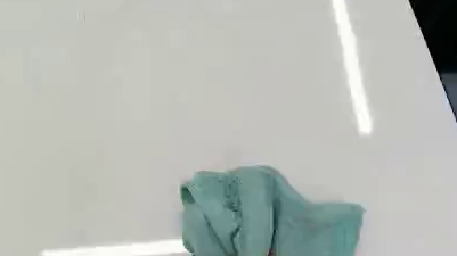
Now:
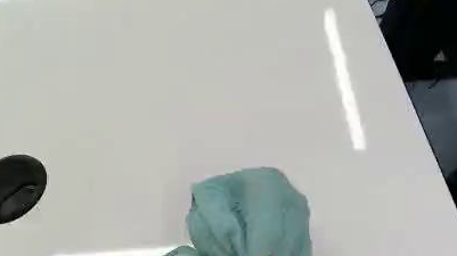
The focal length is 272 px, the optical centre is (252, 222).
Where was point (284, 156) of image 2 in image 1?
out of view
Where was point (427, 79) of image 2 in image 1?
[451, 70]
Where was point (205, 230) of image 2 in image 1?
moved
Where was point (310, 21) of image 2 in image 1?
[333, 69]
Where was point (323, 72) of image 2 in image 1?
[354, 167]
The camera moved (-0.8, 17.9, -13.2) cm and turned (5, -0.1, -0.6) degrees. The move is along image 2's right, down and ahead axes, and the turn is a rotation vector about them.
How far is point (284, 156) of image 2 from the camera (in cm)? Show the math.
In image 1: out of view, so can't triangulate
Depth by eye ≈ 32.0 cm
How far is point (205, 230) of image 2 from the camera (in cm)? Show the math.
In image 1: it moved, so can't triangulate
Depth by eye ≈ 20.6 cm
